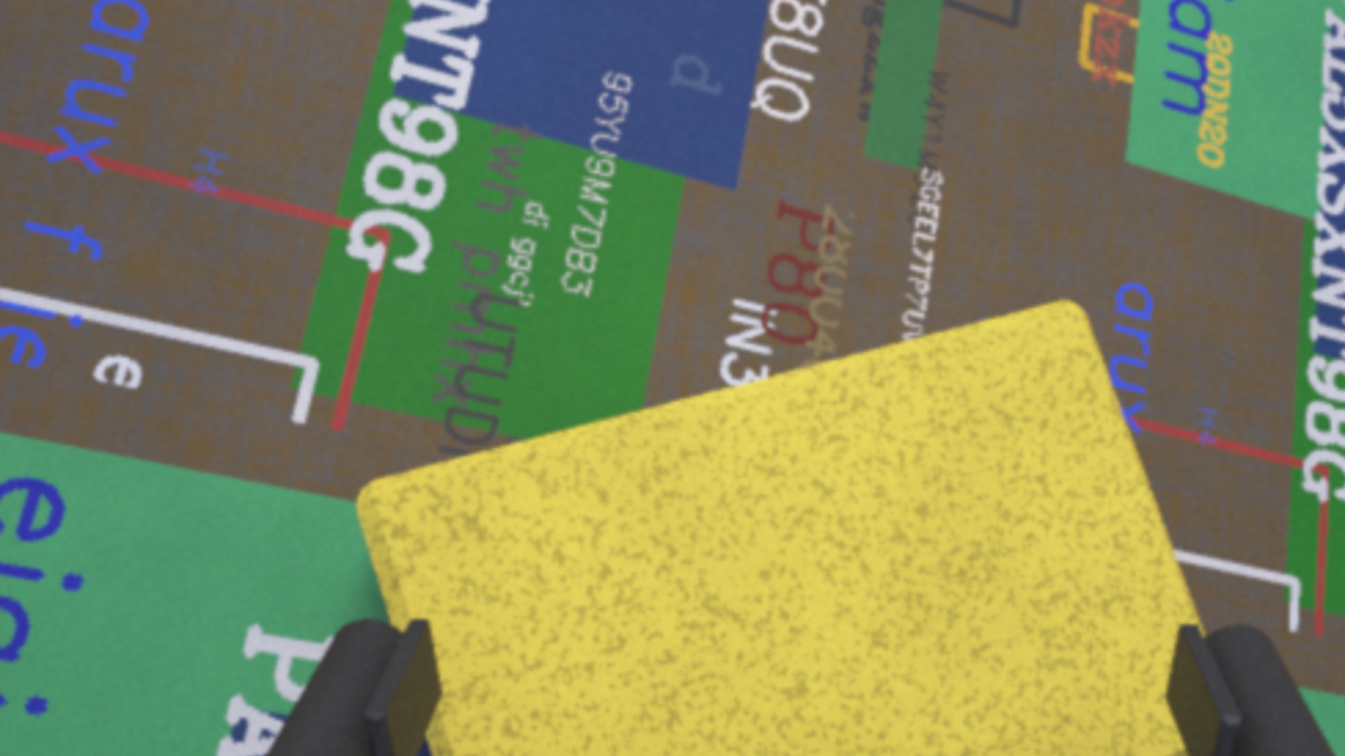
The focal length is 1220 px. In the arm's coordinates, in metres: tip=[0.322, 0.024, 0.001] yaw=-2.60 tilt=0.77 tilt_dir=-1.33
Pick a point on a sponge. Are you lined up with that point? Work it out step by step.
Sponge: pixel (782, 647)
Where the gripper would land if it went straight down: (753, 673)
Gap right in the picture: about 0.003 m
Gap up in the picture: about 0.003 m
Picture right, in the arm's axes = (cos(yaw), sin(yaw)) = (cos(-2.60), sin(-2.60)) = (-0.857, -0.516)
Picture up, in the arm's axes = (-sin(yaw), cos(yaw)) = (0.516, -0.857)
Move = gap right * picture right + gap up * picture up = 0.003 * (-0.857, -0.516) + 0.003 * (0.516, -0.857) = (-0.001, -0.004) m
New position = tip + move = (0.322, 0.024) + (-0.001, -0.004) = (0.321, 0.020) m
Distance to move = sqrt((-0.001)^2 + (-0.004)^2) = 0.004 m
Lined up (within 0.02 m)? 0.004 < 0.02, so yes
